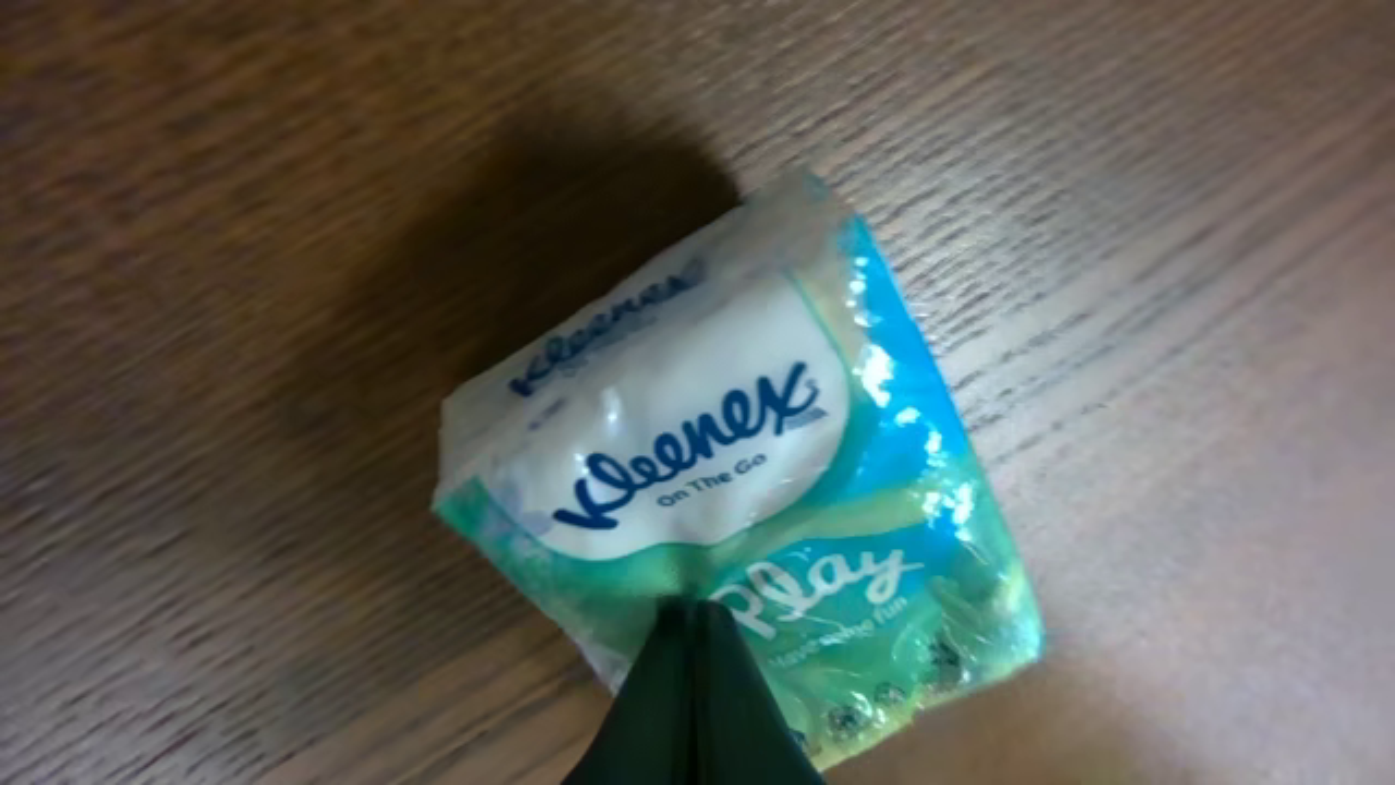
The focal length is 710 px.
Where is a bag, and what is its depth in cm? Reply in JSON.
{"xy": [709, 448], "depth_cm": 7.3}
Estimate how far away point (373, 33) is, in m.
0.072
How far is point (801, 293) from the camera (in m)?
0.070
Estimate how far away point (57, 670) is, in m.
0.083
